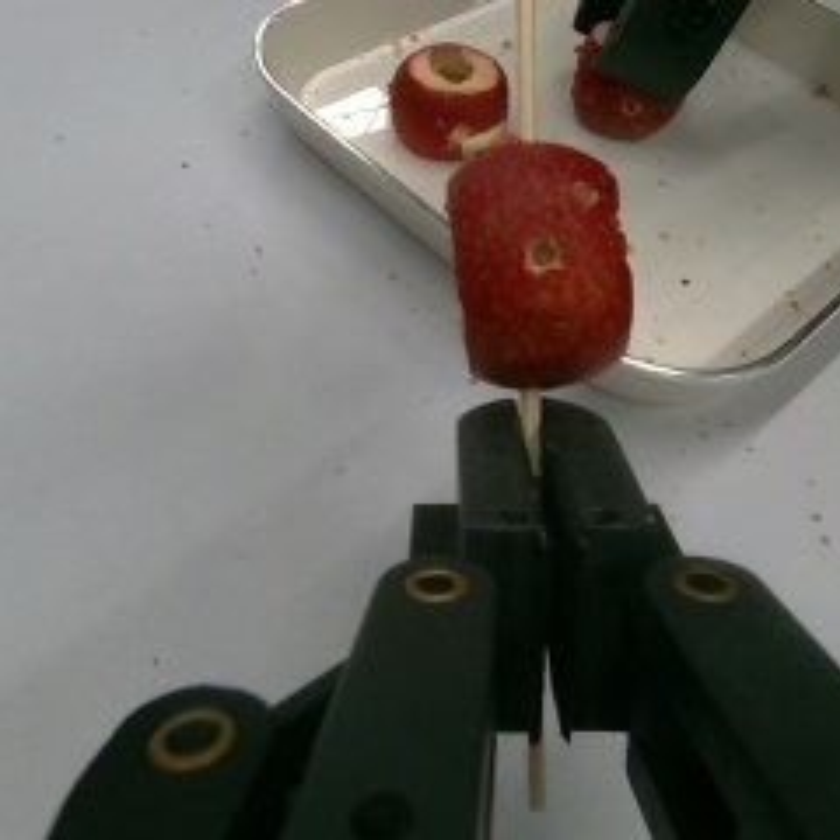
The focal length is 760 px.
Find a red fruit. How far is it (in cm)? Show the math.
Location: (533, 194)
Endpoints: (526, 146), (558, 382)
Size in the image = √((558 − 526)² + (382 − 146)²) = 238 px
Physical size ≈ 2.5 cm
Distance = focal length × physical size / size in the image = 760 × 2.5 / 238 = 8.0 cm
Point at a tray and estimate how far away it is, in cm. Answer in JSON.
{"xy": [827, 148], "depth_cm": 20.7}
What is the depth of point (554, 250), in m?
0.074
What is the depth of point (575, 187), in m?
0.077
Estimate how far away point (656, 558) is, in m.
0.072
